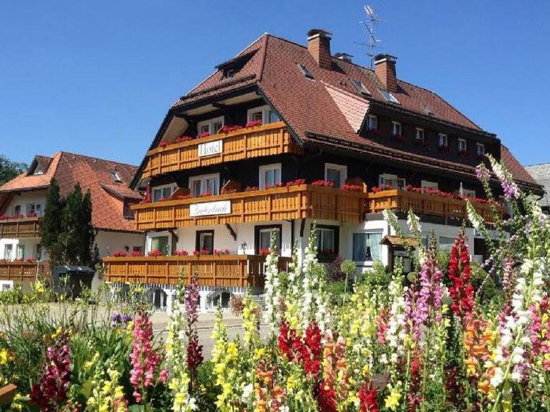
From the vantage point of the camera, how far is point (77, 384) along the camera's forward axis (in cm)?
604

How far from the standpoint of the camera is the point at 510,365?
10.4 feet

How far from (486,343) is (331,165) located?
24038 mm

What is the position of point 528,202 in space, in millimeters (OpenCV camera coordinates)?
(1550, -24, 4271)

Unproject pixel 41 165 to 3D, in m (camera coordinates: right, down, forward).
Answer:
(-14.43, -2.49, 42.87)

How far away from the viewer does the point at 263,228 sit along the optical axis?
2784 cm

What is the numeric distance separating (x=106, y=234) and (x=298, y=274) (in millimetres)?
35796

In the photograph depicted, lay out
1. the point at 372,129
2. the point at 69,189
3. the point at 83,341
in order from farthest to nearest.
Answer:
1. the point at 69,189
2. the point at 372,129
3. the point at 83,341

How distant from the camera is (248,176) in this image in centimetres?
2923

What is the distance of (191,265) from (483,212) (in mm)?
12452

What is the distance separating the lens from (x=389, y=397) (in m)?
4.14

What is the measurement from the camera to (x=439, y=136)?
33931mm

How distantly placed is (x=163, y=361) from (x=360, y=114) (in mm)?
24690

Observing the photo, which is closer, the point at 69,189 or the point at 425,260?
the point at 425,260

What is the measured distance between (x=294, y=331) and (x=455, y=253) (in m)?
1.13

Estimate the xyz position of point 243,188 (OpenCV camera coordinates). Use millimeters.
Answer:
(-1351, -748, 29370)

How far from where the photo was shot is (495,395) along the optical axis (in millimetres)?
3695

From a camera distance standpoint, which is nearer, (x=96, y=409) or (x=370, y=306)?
(x=96, y=409)

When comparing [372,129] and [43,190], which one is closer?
[372,129]

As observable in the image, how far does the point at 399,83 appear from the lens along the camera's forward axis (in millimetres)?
38693

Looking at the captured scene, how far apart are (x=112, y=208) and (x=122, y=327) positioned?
33725 mm

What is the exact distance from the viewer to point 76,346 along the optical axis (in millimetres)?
6765

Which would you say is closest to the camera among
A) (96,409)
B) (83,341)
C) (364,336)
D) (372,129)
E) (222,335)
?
(96,409)
